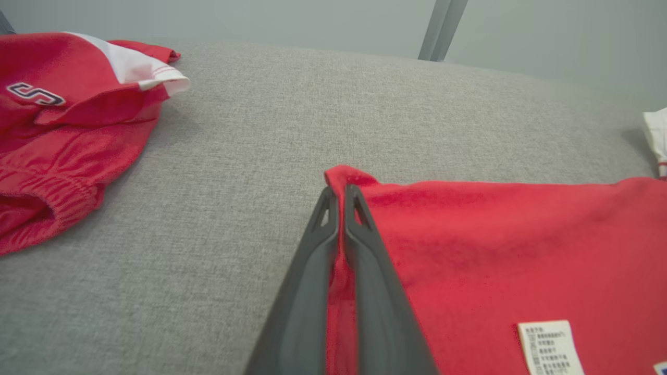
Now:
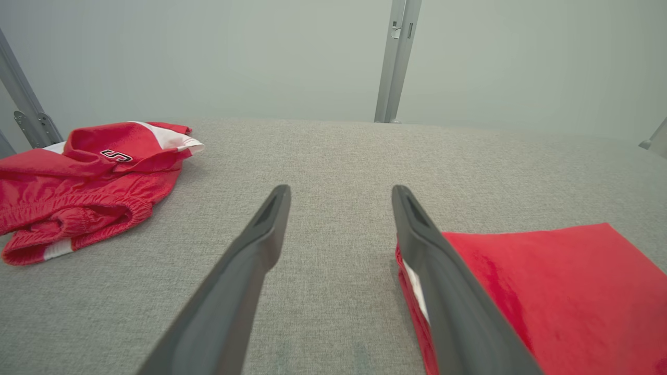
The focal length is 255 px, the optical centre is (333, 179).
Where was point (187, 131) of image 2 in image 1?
[172, 57]
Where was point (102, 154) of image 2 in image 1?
[10, 91]
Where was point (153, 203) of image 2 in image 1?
[100, 185]
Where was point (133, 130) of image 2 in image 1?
[68, 48]
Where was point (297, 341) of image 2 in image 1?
out of view
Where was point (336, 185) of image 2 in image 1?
[409, 162]
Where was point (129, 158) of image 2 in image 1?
[59, 100]
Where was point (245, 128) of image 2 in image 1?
[258, 58]
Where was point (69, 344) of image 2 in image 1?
out of view
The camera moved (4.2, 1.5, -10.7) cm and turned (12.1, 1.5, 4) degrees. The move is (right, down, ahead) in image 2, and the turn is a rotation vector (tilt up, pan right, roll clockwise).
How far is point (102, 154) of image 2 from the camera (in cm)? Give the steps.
Match in image 1: (10, 91)
Lens distortion: too large to triangulate
Depth by eye ≈ 22.4 cm
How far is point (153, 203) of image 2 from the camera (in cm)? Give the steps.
Match in image 1: (100, 185)
Lens distortion: too large to triangulate
Depth by eye ≈ 22.0 cm
